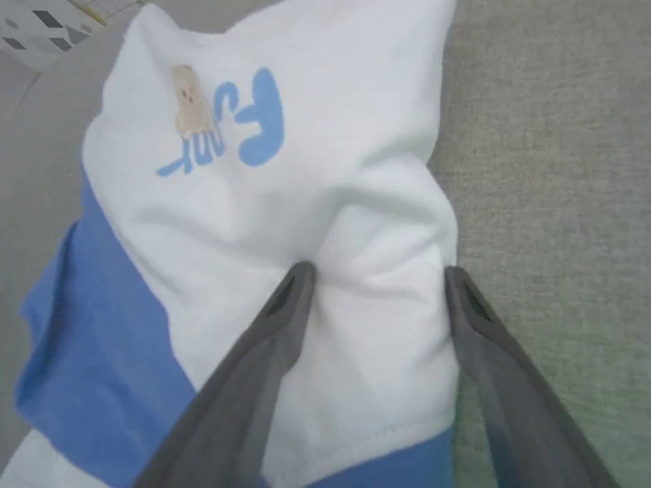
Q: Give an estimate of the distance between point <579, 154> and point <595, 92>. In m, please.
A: Around 0.023 metres.
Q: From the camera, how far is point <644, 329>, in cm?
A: Looks like 7.4 centimetres.
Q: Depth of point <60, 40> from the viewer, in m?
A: It's 1.187 metres away.
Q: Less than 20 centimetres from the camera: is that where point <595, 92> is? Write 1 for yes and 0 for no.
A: 1
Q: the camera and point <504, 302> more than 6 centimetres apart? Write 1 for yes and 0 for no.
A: 1
